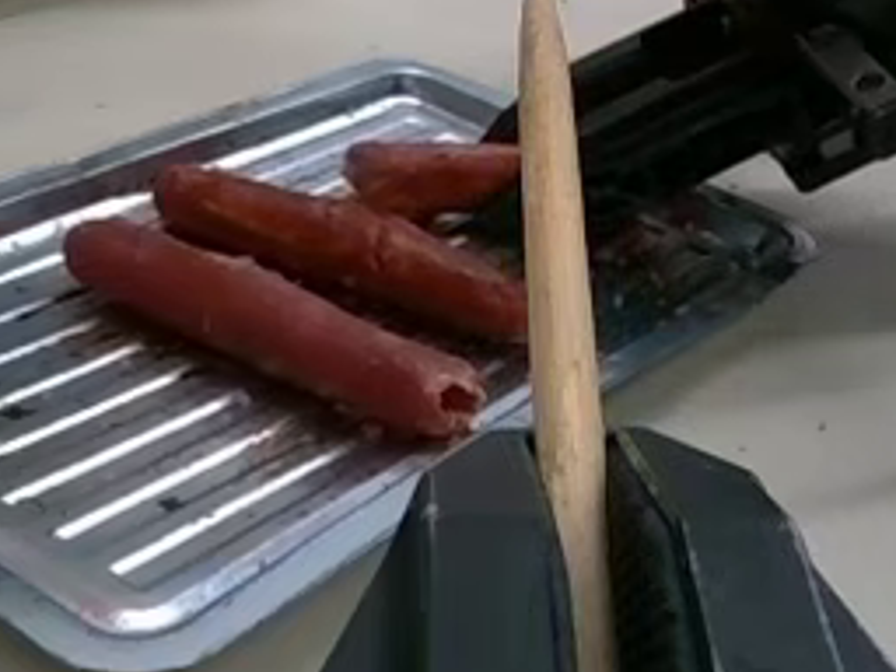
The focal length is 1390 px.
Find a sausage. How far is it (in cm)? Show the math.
Pixel: (218, 302)
Endpoints: (255, 366), (291, 286)
Size in pixels = √((291 − 255)² + (366 − 286)²) = 88 px
True size ≈ 1.6 cm
Depth = focal length × true size / size in pixels = 1390 × 1.6 / 88 = 25.3 cm
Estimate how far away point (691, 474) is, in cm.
8.5
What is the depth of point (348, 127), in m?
0.355
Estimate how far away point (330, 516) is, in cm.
21.9
